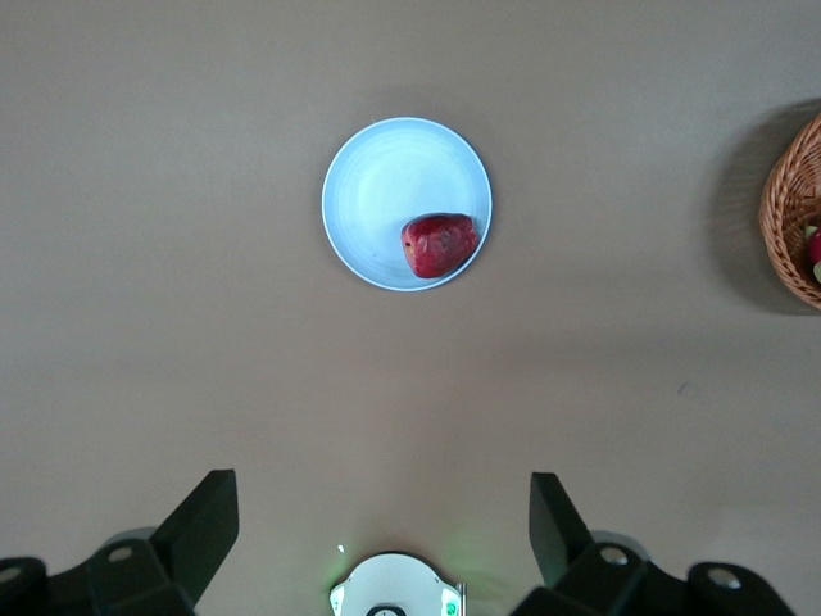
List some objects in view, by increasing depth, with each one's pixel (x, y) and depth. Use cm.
brown wicker basket: [792, 193], 54.2 cm
red fruit: [434, 245], 55.7 cm
light blue plate: [393, 171], 58.5 cm

